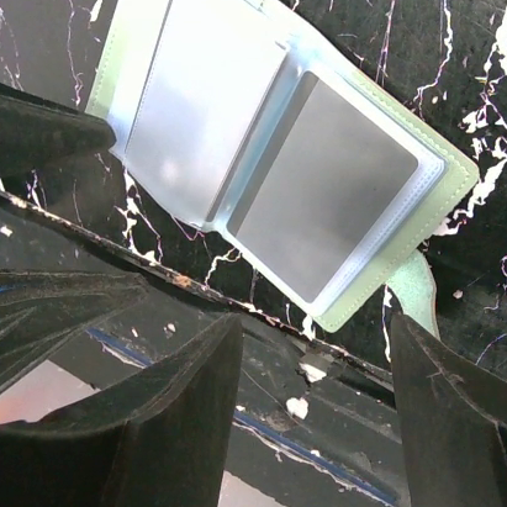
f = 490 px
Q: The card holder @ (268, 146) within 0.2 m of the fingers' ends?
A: yes
